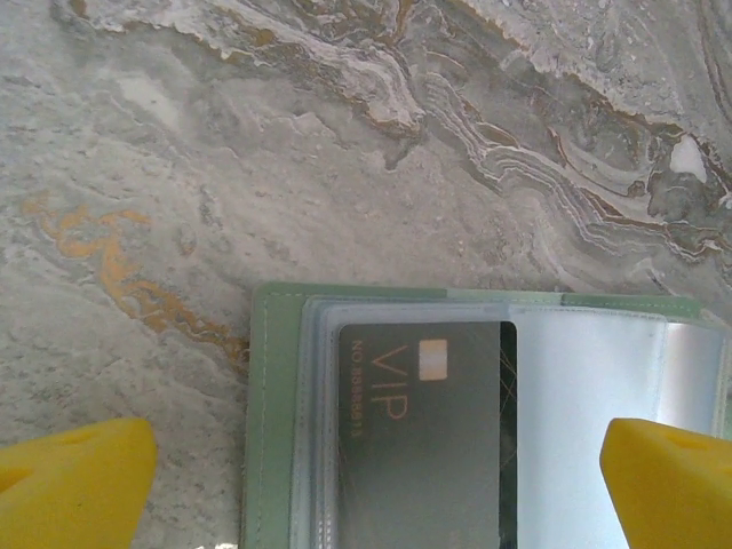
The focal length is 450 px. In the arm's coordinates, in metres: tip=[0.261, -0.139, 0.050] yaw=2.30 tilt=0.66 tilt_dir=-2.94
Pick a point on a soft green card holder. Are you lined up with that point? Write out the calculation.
Soft green card holder: at (269, 424)
Spot straight below the gripper: (343, 420)
Error right in the picture ≈ -0.018 m
Error up in the picture ≈ -0.002 m
Picture right, in the arm's axes = (cos(yaw), sin(yaw)) = (cos(2.30), sin(2.30)) = (-0.666, 0.746)
Picture up, in the arm's axes = (-sin(yaw), cos(yaw)) = (-0.746, -0.666)
Move = error right · picture right + error up · picture up = -0.018 · (-0.666, 0.746) + (-0.002) · (-0.746, -0.666) = (0.013, -0.012) m
Goal = tip + move = (0.261, -0.139) + (0.013, -0.012) = (0.274, -0.151) m
Distance to move = √(0.013² + (-0.012)²) = 0.018 m
Lined up (within 0.02 m)? 0.018 < 0.02, so yes
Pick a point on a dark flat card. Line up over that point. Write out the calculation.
Dark flat card: at (418, 447)
Spot straight below the gripper: (343, 420)
Error right in the picture ≈ 0.020 m
Error up in the picture ≈ -0.008 m
Picture right, in the arm's axes = (cos(yaw), sin(yaw)) = (cos(2.30), sin(2.30)) = (-0.666, 0.746)
Picture up, in the arm's axes = (-sin(yaw), cos(yaw)) = (-0.746, -0.666)
Move = error right · picture right + error up · picture up = 0.020 · (-0.666, 0.746) + (-0.008) · (-0.746, -0.666) = (-0.007, 0.020) m
Goal = tip + move = (0.261, -0.139) + (-0.007, 0.020) = (0.254, -0.119) m
Distance to move = √((-0.007)² + 0.020²) = 0.021 m
Lined up to begin with (within 0.02 m)? 0.021 ≥ 0.02, so no
